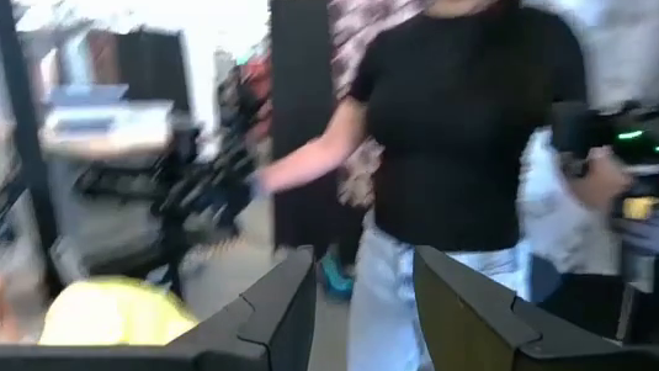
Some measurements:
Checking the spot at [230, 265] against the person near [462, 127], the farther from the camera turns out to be the spot at [230, 265].
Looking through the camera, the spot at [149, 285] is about eighty-four centimetres away.
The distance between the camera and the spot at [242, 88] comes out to three hundred seventy-seven centimetres.
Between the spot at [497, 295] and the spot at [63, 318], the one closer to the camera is the spot at [497, 295].
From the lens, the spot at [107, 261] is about eighty-three centimetres away.
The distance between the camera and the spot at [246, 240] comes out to three hundred twenty-six centimetres.
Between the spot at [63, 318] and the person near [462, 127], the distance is fifty-five centimetres.
